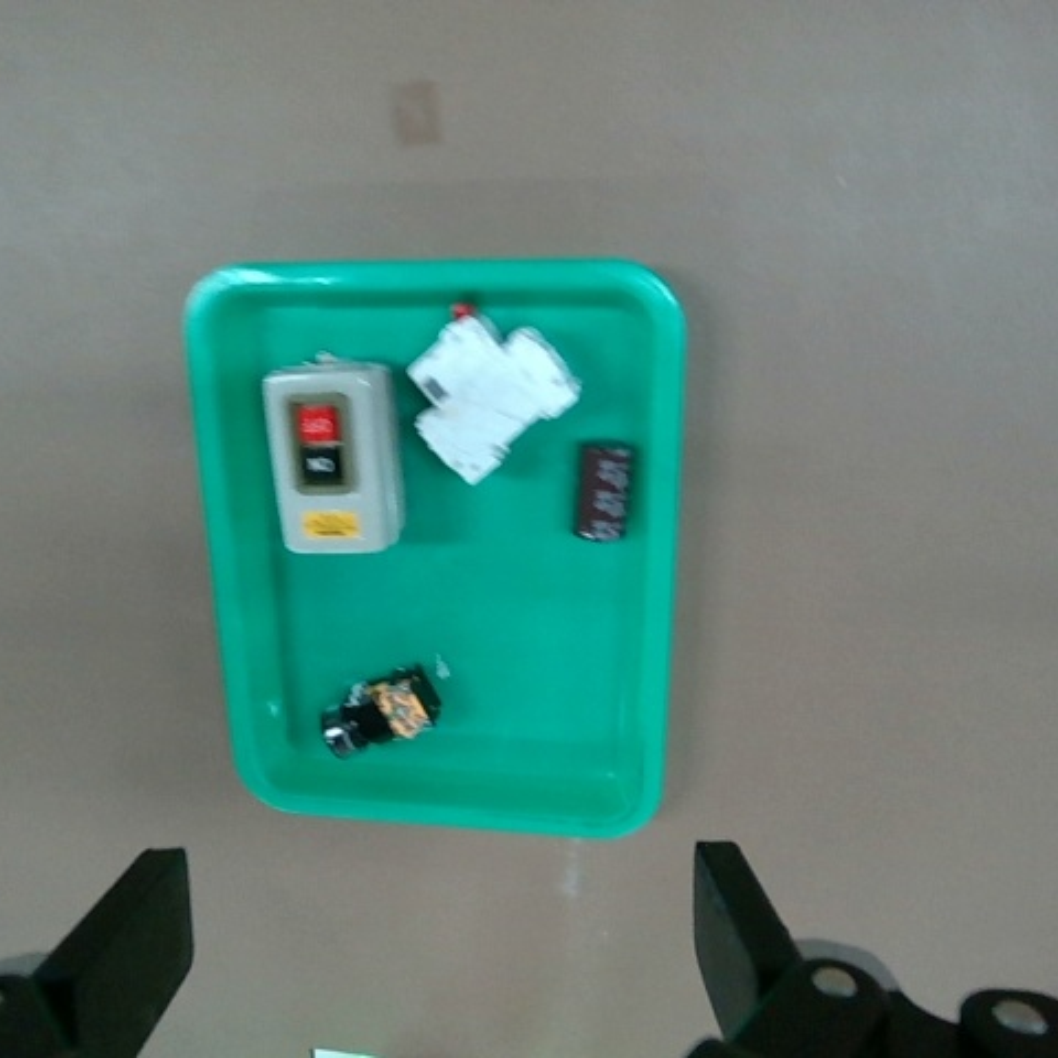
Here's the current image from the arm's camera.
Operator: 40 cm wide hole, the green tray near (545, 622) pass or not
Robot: yes
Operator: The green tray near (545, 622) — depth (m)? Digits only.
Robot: 0.505
